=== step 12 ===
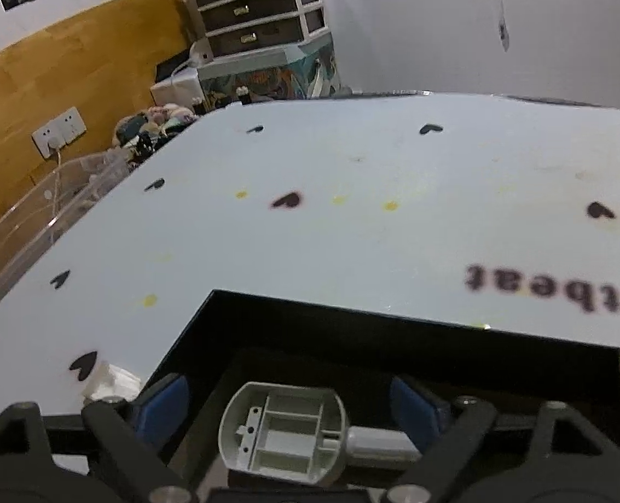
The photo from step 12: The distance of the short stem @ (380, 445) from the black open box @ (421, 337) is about 53 mm.
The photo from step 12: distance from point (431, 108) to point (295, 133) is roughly 180 mm
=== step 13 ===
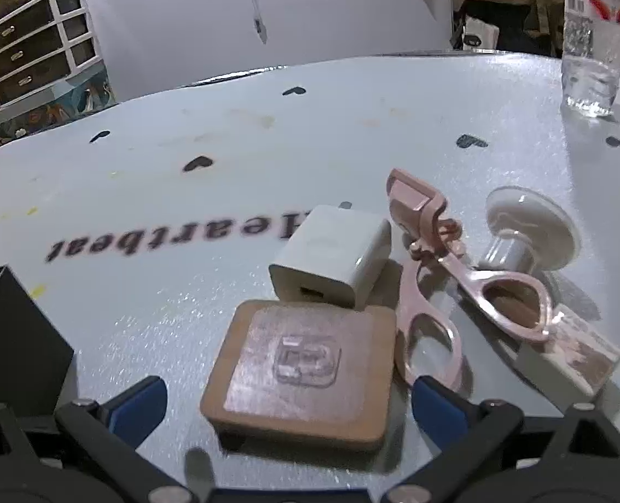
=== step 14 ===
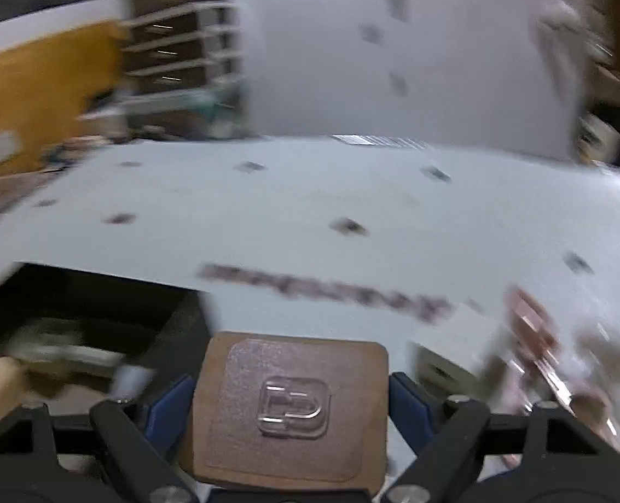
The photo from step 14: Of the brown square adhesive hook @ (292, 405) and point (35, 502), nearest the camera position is point (35, 502).
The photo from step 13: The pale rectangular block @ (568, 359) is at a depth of 134 mm.
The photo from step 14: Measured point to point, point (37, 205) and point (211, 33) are 829 mm apart.
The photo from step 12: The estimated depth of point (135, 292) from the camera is 337 mm.
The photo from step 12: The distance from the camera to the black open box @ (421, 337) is 165 mm.
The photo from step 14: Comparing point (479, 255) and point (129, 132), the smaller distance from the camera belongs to point (479, 255).
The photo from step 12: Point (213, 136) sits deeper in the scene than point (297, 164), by 142 mm.
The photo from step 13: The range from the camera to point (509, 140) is 307 mm.
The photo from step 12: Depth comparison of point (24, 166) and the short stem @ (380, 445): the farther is point (24, 166).
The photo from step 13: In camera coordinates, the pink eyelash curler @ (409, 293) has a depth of 187 mm.
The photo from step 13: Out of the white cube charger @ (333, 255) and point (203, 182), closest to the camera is the white cube charger @ (333, 255).
